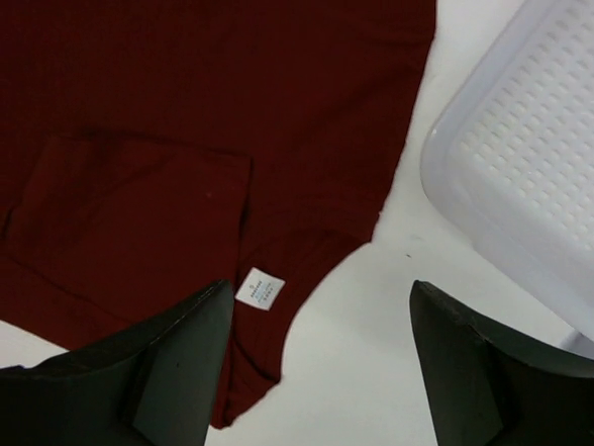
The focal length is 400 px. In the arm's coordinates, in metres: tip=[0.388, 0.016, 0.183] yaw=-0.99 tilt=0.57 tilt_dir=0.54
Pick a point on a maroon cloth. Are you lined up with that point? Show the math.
Maroon cloth: at (196, 138)
Spot straight below the gripper: (317, 197)
Offset right in the picture ≈ -0.092 m
Offset up in the picture ≈ 0.048 m
Picture right, in the arm's axes = (cos(yaw), sin(yaw)) = (cos(-0.99), sin(-0.99)) = (0.549, -0.836)
Picture up, in the arm's axes = (-sin(yaw), cos(yaw)) = (0.836, 0.549)
Move = offset right × picture right + offset up × picture up = -0.092 × (0.549, -0.836) + 0.048 × (0.836, 0.549) = (-0.010, 0.103) m
Target = tip + move = (0.388, 0.016) + (-0.010, 0.103) = (0.378, 0.119) m
Length of the move = √((-0.010)² + 0.103²) = 0.103 m
Lined up (within 0.02 m)? 0.103 ≥ 0.02, so no
